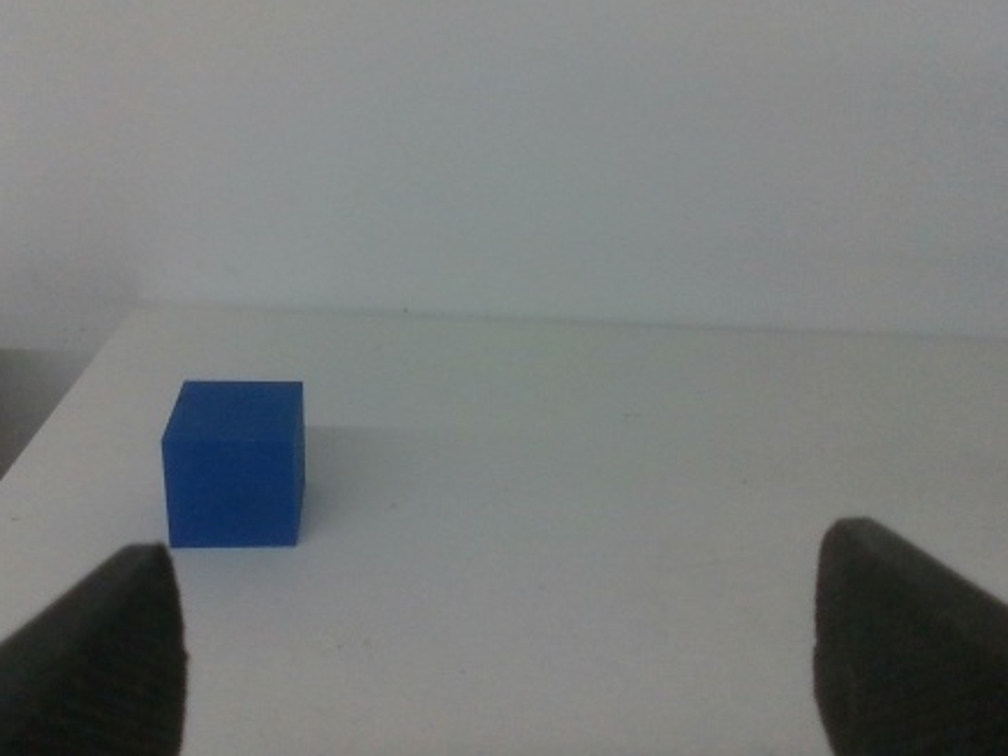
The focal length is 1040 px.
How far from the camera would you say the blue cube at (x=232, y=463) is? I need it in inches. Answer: Depth: 16.4 in.
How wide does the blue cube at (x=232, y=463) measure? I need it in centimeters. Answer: Close to 5.5 cm.
